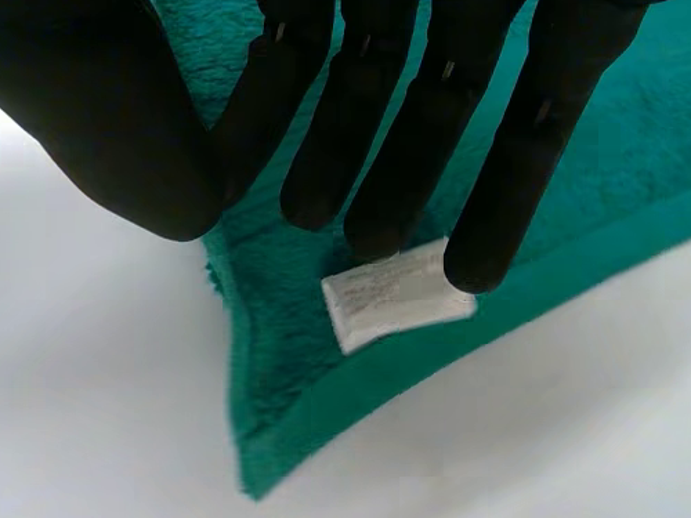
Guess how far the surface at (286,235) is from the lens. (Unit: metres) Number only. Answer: 0.173
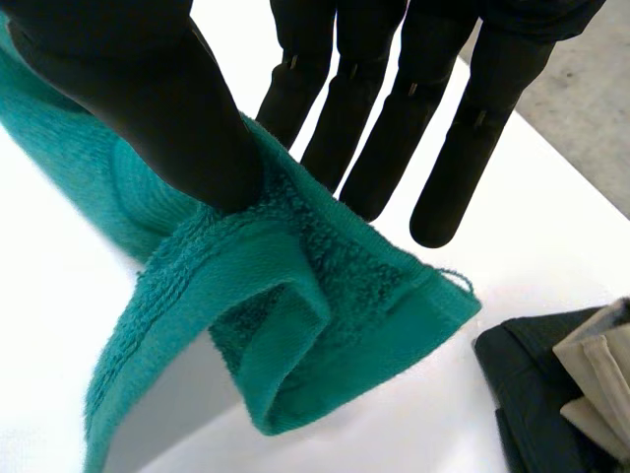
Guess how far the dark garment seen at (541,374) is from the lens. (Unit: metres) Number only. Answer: 0.252
